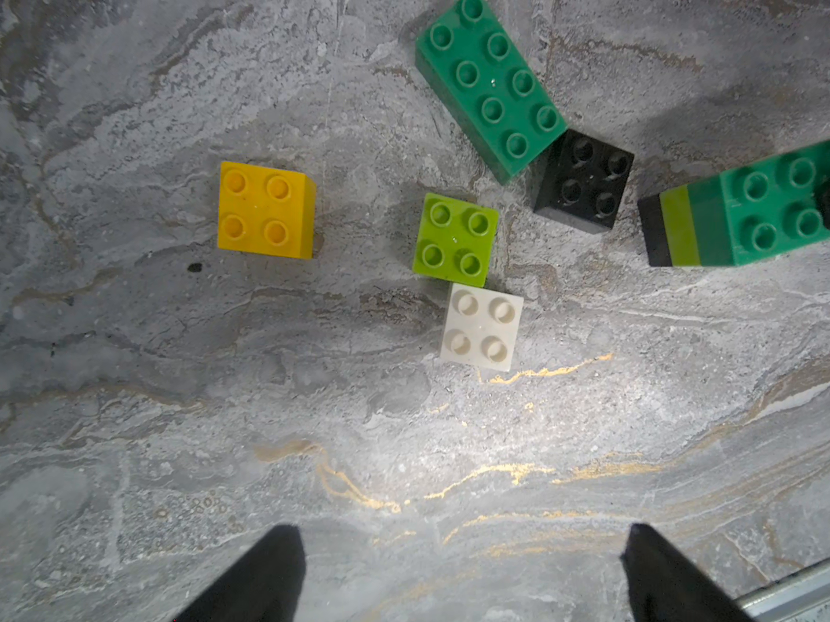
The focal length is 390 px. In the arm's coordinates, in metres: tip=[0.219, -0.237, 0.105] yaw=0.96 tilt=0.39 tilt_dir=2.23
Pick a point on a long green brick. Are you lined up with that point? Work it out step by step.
Long green brick: at (489, 84)
Going straight down, the gripper lands at: (440, 421)
Offset right in the image ≈ 0.020 m
Offset up in the image ≈ 0.137 m
Image right, in the arm's axes = (cos(yaw), sin(yaw)) = (cos(0.96), sin(0.96)) = (0.574, 0.819)
Image up, in the arm's axes = (-sin(yaw), cos(yaw)) = (-0.819, 0.574)
Move = offset right * image right + offset up * image up = 0.020 * (0.574, 0.819) + 0.137 * (-0.819, 0.574) = (-0.101, 0.095) m
Target = tip + move = (0.219, -0.237) + (-0.101, 0.095) = (0.118, -0.142) m
Length of the move = sqrt((-0.101)^2 + 0.095^2) = 0.139 m
Lined up (within 0.02 m)? 0.139 >= 0.02, so no
